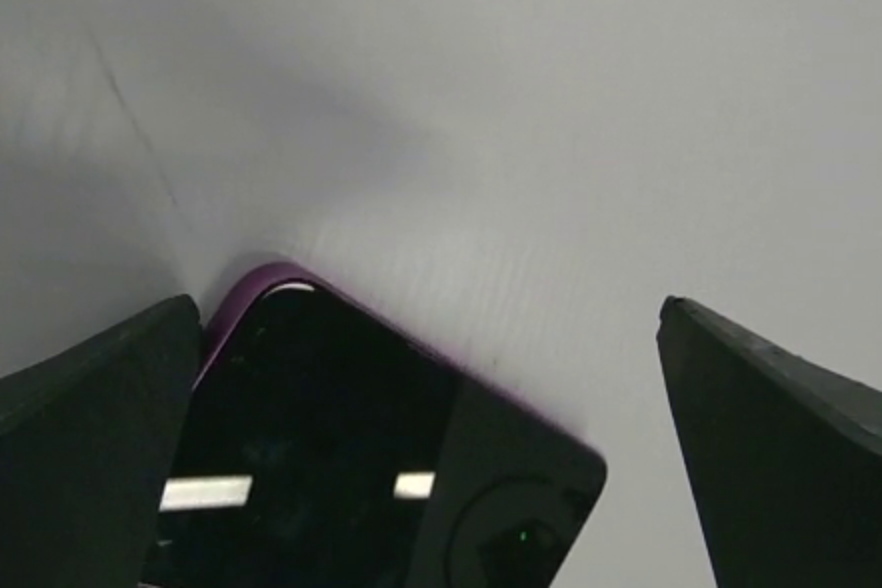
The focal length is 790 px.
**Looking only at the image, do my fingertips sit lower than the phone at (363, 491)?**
No.

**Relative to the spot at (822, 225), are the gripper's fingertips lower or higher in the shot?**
The gripper's fingertips are lower in the shot.

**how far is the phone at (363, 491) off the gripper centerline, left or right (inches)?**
That's 0.6 in to the left.

